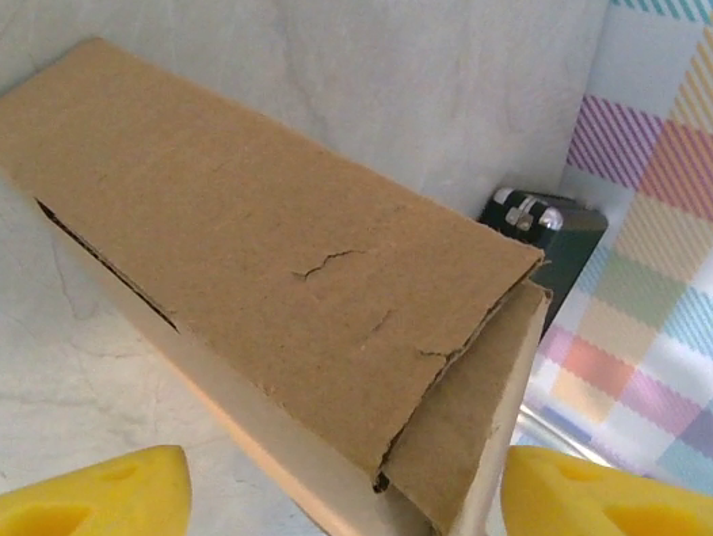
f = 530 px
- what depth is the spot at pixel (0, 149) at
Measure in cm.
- 14.1 cm.
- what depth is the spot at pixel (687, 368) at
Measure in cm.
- 65.6 cm.
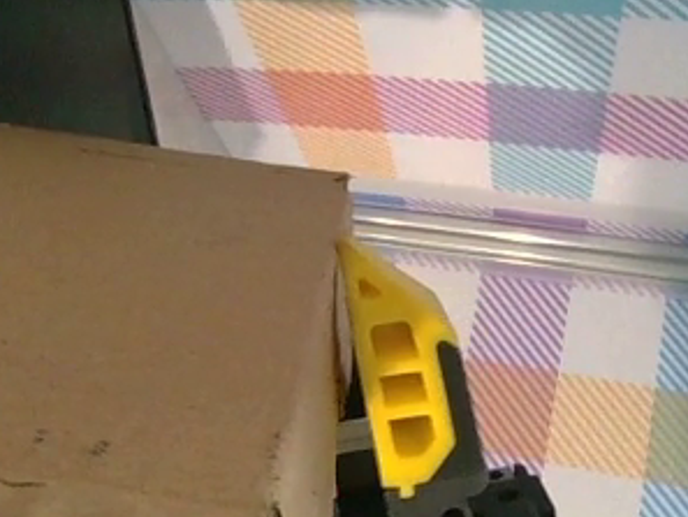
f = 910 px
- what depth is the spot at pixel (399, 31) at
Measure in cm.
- 65.7 cm.
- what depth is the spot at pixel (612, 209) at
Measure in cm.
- 84.1 cm.
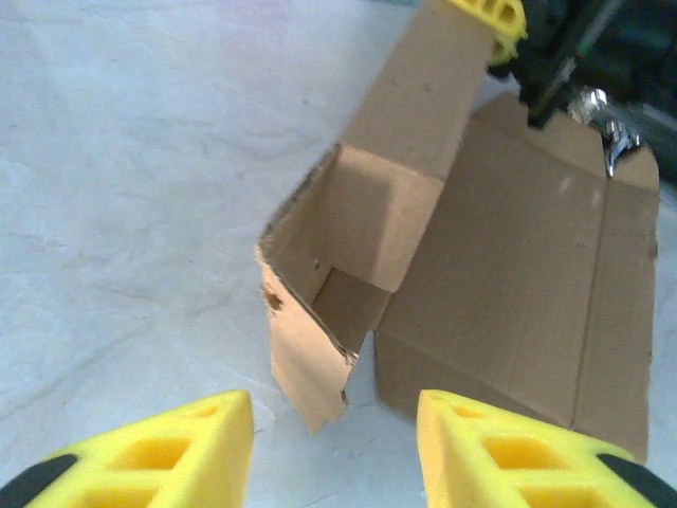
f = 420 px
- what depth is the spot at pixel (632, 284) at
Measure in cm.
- 36.7 cm.
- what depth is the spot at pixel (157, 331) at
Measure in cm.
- 27.8 cm.
